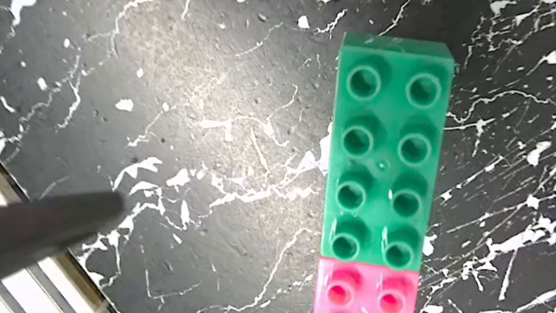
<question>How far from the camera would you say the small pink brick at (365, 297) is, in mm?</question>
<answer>From the lens, the small pink brick at (365, 297) is about 154mm away.</answer>
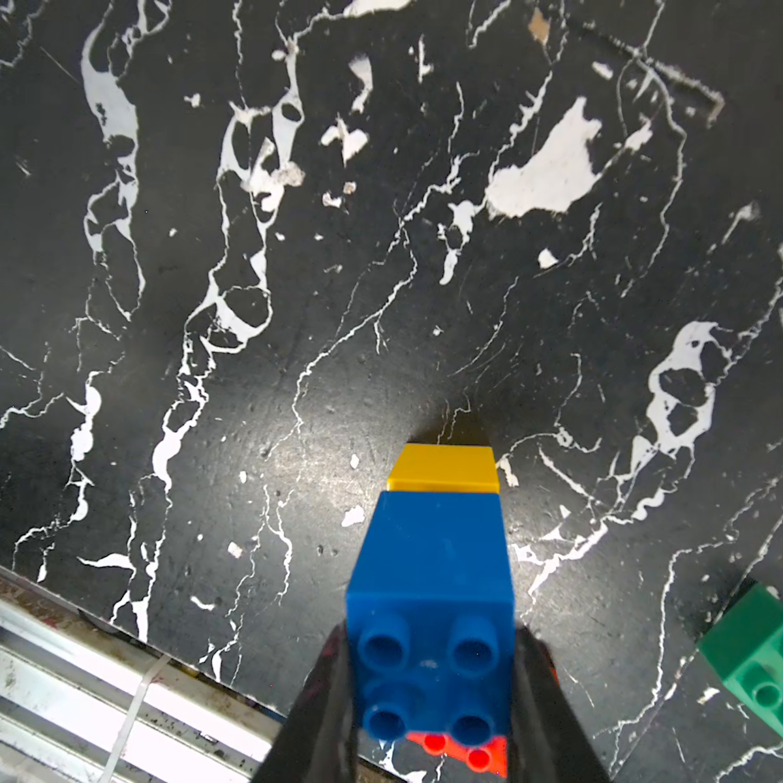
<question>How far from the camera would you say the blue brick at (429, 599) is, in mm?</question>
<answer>From the lens, the blue brick at (429, 599) is about 80mm away.</answer>
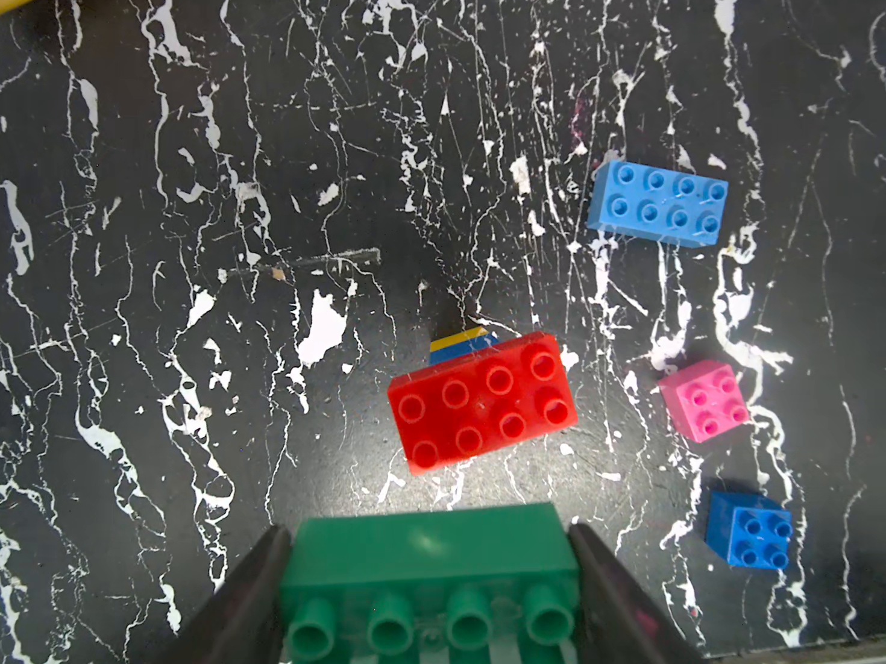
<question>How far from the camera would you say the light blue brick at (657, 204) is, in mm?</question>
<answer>From the lens, the light blue brick at (657, 204) is about 215mm away.</answer>
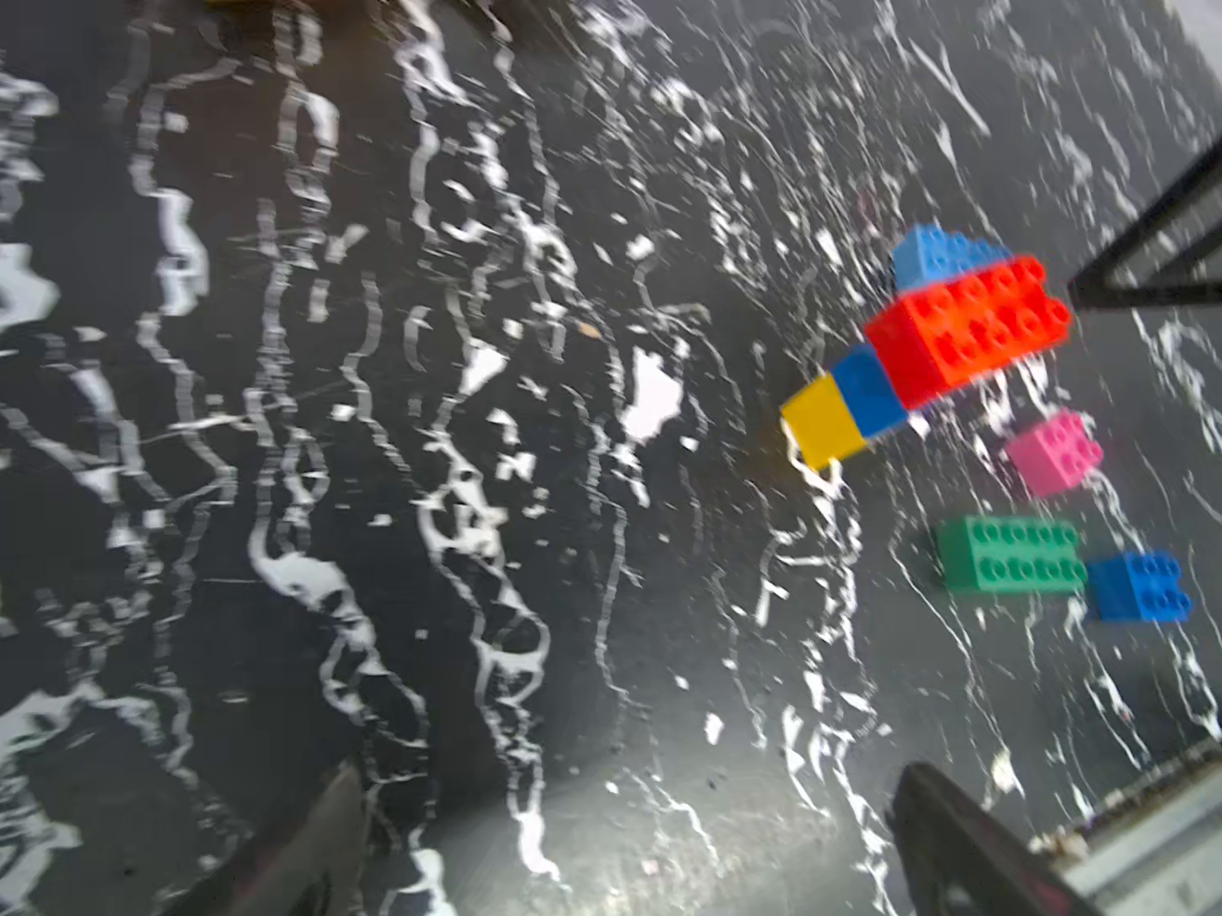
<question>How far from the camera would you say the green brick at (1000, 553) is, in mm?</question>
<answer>From the lens, the green brick at (1000, 553) is about 255mm away.</answer>
